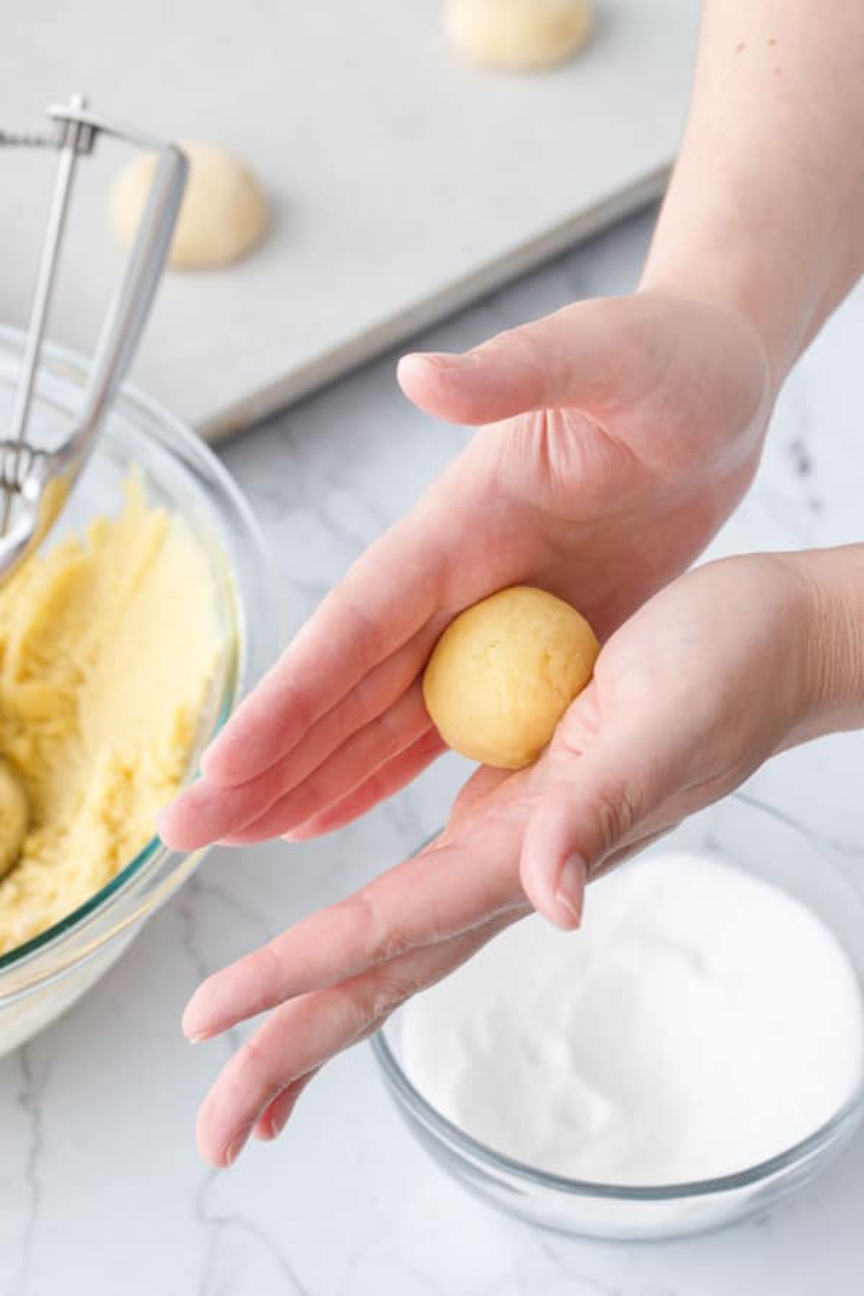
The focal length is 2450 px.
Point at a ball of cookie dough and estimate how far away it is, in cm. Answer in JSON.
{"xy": [509, 674], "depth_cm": 51.5}
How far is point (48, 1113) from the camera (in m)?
0.563
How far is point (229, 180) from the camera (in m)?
0.747
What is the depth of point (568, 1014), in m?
0.548
